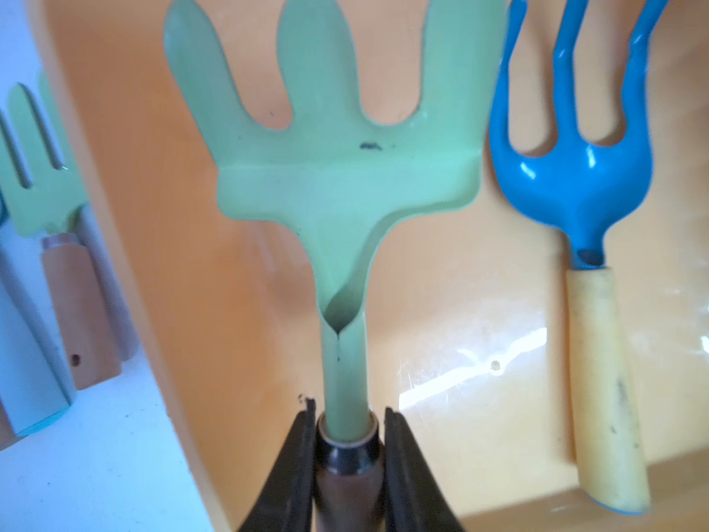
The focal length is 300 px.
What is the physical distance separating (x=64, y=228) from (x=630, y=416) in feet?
1.07

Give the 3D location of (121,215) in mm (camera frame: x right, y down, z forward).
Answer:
(-87, -18, 107)

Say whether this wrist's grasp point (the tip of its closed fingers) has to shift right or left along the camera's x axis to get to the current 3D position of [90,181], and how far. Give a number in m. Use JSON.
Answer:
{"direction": "left", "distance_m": 0.092}

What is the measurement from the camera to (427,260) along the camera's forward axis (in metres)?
0.16

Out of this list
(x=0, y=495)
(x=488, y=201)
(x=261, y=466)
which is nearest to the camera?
(x=261, y=466)

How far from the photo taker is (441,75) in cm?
7.3

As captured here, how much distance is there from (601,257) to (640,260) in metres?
0.03

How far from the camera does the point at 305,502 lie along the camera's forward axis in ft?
0.21

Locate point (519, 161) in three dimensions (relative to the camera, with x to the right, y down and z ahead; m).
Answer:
(0.079, -0.048, 0.146)

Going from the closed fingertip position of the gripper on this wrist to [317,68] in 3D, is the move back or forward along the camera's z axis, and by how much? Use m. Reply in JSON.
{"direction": "back", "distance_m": 0.020}

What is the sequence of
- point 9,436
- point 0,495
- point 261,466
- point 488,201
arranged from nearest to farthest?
point 261,466
point 488,201
point 9,436
point 0,495

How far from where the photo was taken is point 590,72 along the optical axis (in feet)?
0.47

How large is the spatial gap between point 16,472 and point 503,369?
33.5 centimetres

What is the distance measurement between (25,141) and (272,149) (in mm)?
218

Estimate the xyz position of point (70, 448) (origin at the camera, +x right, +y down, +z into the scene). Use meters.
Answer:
(-0.196, 0.118, 0.200)

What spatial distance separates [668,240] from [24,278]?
14.86 inches

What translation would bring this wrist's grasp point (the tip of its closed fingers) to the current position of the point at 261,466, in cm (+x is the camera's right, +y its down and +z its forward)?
(-3.9, 3.5, 3.8)

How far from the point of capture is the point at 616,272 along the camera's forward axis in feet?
0.49

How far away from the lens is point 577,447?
15.1cm

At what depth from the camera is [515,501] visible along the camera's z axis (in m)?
0.17

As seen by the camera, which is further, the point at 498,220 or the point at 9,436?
the point at 9,436

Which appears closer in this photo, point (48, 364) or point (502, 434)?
point (502, 434)

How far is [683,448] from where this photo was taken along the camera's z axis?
0.15 meters

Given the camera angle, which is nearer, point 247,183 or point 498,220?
point 247,183

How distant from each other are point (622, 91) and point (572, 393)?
13.6cm

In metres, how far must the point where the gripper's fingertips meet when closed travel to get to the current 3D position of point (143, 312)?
0.08

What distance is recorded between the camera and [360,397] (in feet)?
0.26
